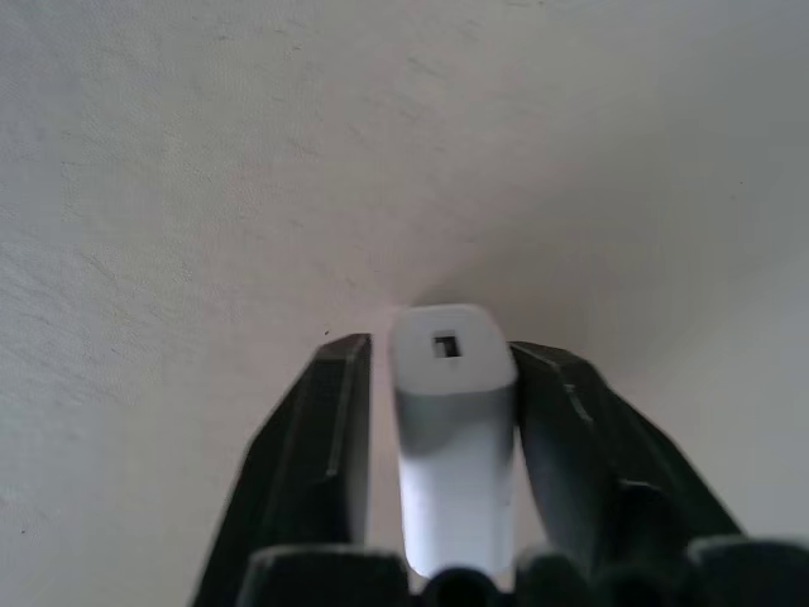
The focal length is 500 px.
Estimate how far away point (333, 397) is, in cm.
7.2
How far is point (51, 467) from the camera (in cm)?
13.2
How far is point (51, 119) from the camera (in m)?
0.10
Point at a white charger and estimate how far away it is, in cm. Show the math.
Position in the image: (450, 417)
Edge pixels: (400, 445), (513, 437)
Size in the image = √((513 - 400)² + (445 - 437)²) = 113 px
Physical size ≈ 2.1 cm
Distance = focal length × physical size / size in the image = 500 × 2.1 / 113 = 9.3 cm
